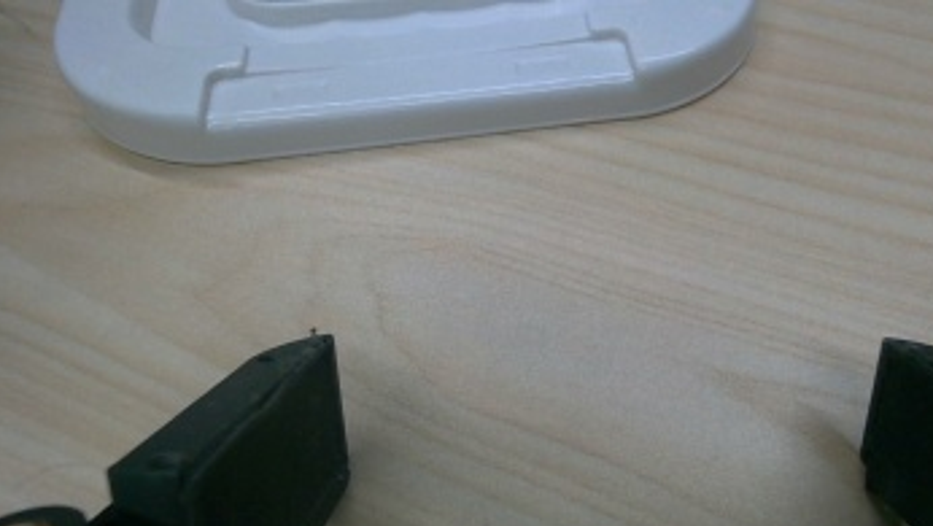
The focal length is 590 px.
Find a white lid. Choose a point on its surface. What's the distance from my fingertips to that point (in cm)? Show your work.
Where the fingertips would meet: pixel (595, 357), depth ≈ 11.2 cm
White lid: pixel (384, 82), depth ≈ 12.9 cm
Ahead = object depth - fingertip depth = 12.9 - 11.2 = 1.7 cm
Right of the fingertips ≈ -4.5 cm
Down from the fingertips ≈ -6.0 cm
Distance = √(ahead² + right² + down²) = √(1.7² + (-4.5)² + (-6.0)²) = 7.7 cm
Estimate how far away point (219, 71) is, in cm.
12.9
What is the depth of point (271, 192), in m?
0.126
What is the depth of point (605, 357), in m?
0.108
